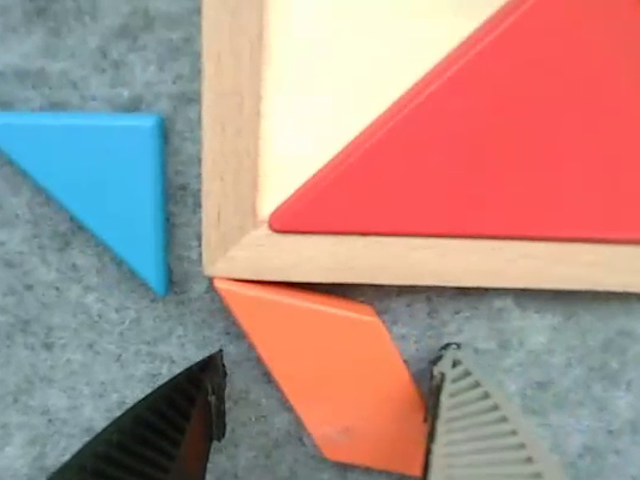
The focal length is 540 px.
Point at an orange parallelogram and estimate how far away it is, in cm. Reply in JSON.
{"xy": [335, 368], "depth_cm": 11.3}
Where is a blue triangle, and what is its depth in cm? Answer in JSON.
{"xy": [93, 179], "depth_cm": 9.8}
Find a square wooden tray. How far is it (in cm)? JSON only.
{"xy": [230, 143], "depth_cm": 9.6}
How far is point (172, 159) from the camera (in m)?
0.106
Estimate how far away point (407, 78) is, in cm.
9.7
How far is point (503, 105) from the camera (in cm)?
9.3
